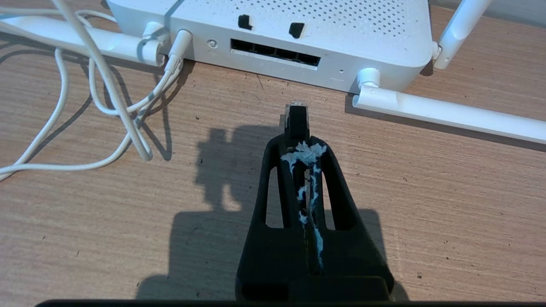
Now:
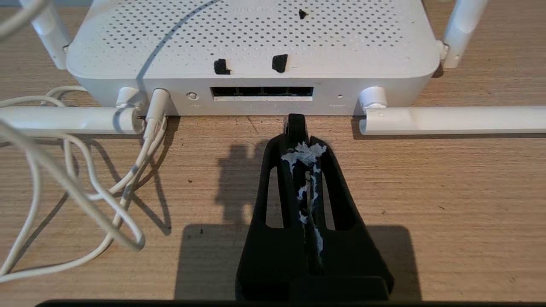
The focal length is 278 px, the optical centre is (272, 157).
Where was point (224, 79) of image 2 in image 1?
[245, 33]
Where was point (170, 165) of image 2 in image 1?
[181, 101]
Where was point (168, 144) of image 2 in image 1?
[181, 83]
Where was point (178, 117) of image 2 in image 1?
[193, 62]
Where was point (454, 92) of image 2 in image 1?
[437, 90]
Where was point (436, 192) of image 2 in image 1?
[403, 166]
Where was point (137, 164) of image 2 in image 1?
[154, 93]
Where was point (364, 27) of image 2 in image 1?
[374, 15]
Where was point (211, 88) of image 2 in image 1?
[231, 40]
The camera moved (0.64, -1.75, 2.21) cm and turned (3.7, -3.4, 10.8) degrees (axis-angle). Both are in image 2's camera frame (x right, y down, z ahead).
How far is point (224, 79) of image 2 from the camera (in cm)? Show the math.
In image 1: (245, 33)
Lens distortion: small
Without the rotation = (245, 33) rotated by (-3.7, 3.4, -10.8) degrees = (242, 60)
Shift in y = 60 - 79 = -19 px
Pixels from centre = 60 - 157 = -97 px
Depth = (focal length * move down - pixels from centre * move ahead) / shift = (278 * (-1.75) - (-97) * 2.21) / (-19) = (-486.5 - (-214.37)) / (-19) = -272.13 / (-19) = 14.3 cm
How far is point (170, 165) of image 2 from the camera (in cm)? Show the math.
In image 1: (181, 101)
Lens distortion: small
Without the rotation = (181, 101) rotated by (-3.7, 3.4, -10.8) degrees = (193, 136)
Shift in y = 136 - 165 = -29 px
Pixels from centre = 136 - 157 = -21 px
Depth = (focal length * move down - pixels from centre * move ahead) / shift = (278 * (-1.75) - (-21) * 2.21) / (-29) = (-486.5 - (-46.41)) / (-29) = -440.09 / (-29) = 15.2 cm
